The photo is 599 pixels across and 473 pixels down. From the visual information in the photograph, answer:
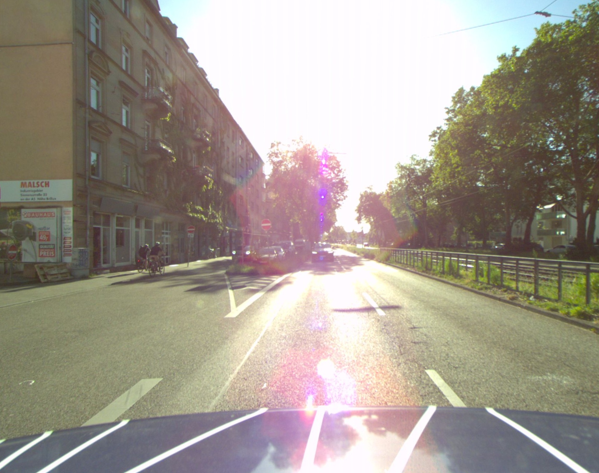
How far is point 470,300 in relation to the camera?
28.1ft

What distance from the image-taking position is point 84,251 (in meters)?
16.2

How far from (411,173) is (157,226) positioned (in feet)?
160

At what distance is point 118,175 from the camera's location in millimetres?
19559

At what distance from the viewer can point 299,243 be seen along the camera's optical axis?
7137 centimetres

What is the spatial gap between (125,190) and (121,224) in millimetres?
2331

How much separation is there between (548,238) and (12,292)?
233 ft

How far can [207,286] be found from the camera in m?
13.6

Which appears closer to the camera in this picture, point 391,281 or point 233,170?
point 391,281

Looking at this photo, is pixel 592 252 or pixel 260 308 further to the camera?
pixel 592 252

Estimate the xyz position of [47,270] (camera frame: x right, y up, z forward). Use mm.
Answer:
(-10593, -1440, 14669)

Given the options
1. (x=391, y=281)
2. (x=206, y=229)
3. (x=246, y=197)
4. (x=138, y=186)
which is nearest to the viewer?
(x=391, y=281)

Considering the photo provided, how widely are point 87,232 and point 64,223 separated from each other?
1.01 meters

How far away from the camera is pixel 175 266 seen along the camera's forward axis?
81.9ft

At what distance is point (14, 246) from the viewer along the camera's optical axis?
16.4m

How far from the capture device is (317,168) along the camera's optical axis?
51056mm

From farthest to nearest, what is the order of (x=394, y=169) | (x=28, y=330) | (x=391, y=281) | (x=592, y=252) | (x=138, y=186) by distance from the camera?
(x=394, y=169) → (x=592, y=252) → (x=138, y=186) → (x=391, y=281) → (x=28, y=330)

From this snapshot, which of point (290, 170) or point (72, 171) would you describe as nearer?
point (72, 171)

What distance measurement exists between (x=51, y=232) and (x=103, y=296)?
643cm

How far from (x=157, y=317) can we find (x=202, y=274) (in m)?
11.4

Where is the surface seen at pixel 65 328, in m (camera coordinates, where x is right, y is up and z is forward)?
(-5.11, -2.02, 7.57)

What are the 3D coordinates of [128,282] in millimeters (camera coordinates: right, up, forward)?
(-7851, -2150, 15796)

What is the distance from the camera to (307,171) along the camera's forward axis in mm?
50566
